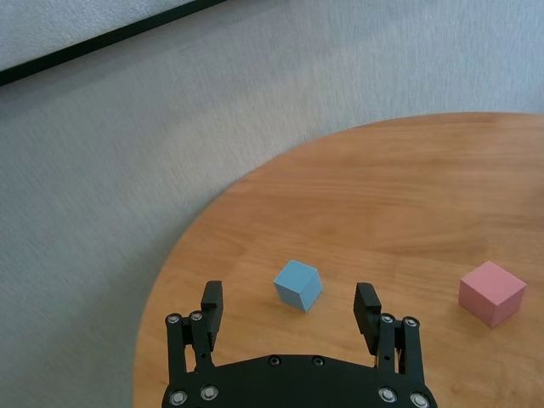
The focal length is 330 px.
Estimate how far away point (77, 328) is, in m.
0.487
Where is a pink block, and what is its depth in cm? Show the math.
Location: (491, 292)
Opposite edges: (474, 314), (507, 271)
Span in pixels = sqrt((507 - 474)^2 + (314 - 271)^2) = 54 px
Actual span ≈ 4.0 cm
Depth = focal length * actual span / span in pixels = 330 * 4.0 / 54 = 24.4 cm
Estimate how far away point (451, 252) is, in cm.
31.3
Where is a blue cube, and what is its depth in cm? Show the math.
Location: (297, 284)
Opposite edges: (279, 274), (319, 294)
Span in pixels = sqrt((319 - 279)^2 + (294 - 274)^2) = 45 px
Actual span ≈ 4.3 cm
Depth = focal length * actual span / span in pixels = 330 * 4.3 / 45 = 31.5 cm
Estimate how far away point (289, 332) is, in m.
0.295
